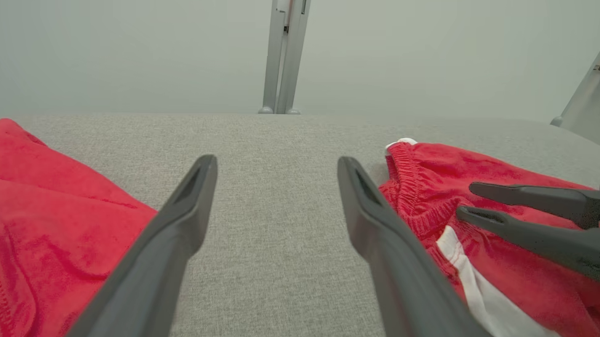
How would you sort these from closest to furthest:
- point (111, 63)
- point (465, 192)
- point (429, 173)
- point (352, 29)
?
point (465, 192)
point (429, 173)
point (111, 63)
point (352, 29)

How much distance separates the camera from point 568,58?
0.916 metres

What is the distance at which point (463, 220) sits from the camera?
224mm

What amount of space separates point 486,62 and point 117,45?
3.032 feet

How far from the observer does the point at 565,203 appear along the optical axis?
23.0 centimetres

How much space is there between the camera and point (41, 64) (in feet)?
1.794

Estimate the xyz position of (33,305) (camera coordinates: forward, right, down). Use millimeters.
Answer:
(137, -133, 70)

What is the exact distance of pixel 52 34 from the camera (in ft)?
1.713

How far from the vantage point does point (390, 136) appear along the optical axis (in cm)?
41.7

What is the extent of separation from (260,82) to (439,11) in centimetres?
45.3

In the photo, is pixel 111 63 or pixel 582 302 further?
pixel 111 63

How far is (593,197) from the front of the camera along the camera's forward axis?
223 mm

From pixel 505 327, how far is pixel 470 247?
5.3 cm

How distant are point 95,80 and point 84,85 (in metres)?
0.028

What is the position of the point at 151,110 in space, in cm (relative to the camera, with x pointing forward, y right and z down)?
(66.9, -34.9, -13.8)

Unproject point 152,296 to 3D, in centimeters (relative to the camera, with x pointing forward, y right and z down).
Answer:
(6.1, -3.0, 2.7)

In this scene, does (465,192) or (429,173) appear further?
(429,173)

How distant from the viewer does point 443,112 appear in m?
0.905

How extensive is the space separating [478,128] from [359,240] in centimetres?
50.5

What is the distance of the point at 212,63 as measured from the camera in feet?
2.119

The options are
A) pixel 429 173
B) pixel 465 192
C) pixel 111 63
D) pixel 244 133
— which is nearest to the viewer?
pixel 465 192

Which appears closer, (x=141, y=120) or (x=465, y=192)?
(x=465, y=192)

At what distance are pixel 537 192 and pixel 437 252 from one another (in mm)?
94
